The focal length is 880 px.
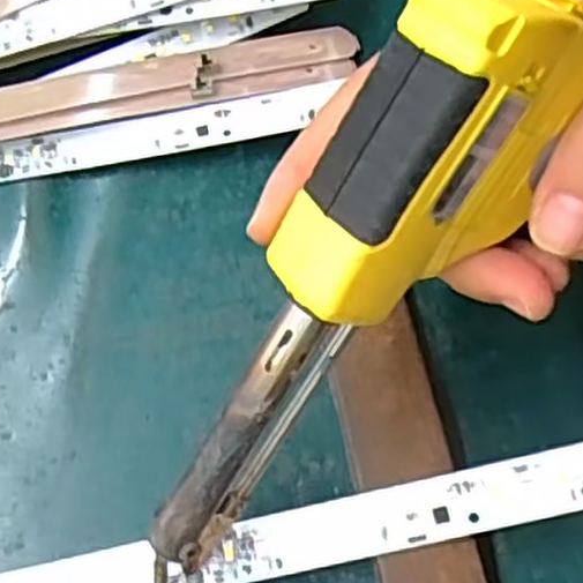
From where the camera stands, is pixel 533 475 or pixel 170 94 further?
pixel 170 94

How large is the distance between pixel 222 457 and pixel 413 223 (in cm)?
8.1

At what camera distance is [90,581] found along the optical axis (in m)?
0.274

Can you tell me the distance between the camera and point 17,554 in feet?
0.927

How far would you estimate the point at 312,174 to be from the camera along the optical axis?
20.8 centimetres

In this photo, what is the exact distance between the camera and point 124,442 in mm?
294

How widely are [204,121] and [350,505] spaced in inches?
5.81

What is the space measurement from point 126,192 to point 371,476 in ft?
0.451

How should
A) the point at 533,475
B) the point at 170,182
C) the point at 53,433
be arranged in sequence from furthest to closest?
the point at 170,182
the point at 53,433
the point at 533,475

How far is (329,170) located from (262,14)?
0.518 ft

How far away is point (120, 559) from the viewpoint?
276 millimetres

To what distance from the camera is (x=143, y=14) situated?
1.079 ft

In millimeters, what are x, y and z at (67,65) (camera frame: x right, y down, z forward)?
(-87, -88, 333)

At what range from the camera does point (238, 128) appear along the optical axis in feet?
1.060

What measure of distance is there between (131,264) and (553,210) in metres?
0.162

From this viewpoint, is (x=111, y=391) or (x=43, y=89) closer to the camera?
(x=111, y=391)

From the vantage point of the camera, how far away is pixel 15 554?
282 millimetres

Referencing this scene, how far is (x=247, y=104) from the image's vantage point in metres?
0.327

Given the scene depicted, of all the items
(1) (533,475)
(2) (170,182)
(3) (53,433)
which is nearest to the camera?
(1) (533,475)

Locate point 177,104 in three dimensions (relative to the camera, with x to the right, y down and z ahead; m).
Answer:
(-0.044, -0.071, 0.328)

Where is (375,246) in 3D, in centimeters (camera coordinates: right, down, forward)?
(1.8, -1.0, 19.5)

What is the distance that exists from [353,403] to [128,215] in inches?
4.36
